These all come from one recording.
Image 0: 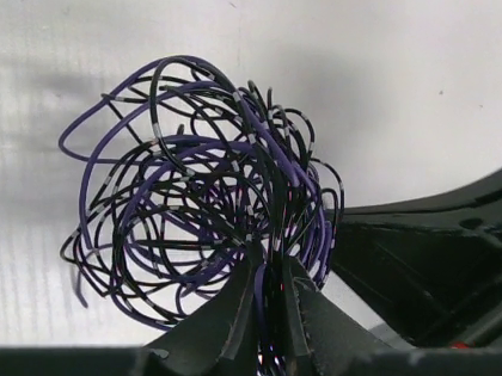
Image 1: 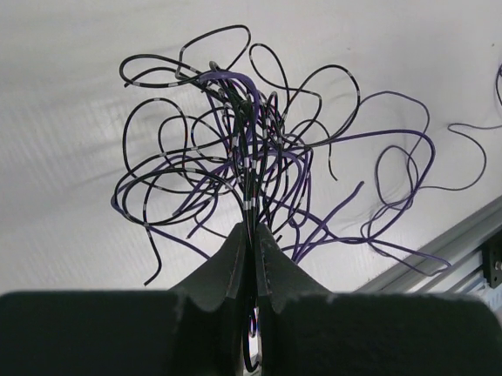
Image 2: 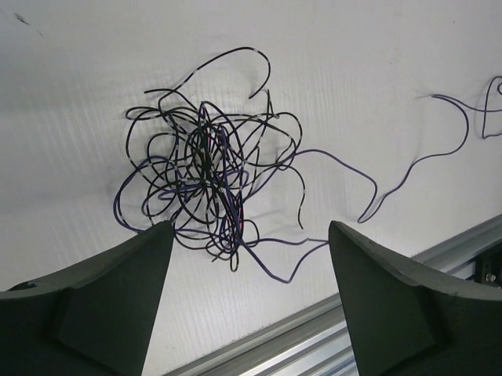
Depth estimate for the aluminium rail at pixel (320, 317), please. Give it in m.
0.332 meters
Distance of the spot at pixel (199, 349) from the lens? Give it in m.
0.275 meters
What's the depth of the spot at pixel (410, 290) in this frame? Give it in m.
0.072 meters
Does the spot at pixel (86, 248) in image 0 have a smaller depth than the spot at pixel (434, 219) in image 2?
yes
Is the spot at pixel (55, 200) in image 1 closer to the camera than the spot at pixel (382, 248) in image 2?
no
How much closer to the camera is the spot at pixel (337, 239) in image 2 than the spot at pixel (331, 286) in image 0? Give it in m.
0.182 meters
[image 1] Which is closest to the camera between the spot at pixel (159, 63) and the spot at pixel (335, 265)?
the spot at pixel (159, 63)
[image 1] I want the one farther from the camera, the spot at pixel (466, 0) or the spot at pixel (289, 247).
the spot at pixel (466, 0)
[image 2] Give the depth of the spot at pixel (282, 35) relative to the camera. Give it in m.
0.238 meters
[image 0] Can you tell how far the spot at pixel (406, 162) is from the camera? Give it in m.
0.355 meters
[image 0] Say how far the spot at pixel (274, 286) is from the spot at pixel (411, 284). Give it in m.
0.105 meters
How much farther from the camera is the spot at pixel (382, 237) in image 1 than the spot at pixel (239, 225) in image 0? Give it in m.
0.192 meters
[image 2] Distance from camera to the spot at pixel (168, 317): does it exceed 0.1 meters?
yes
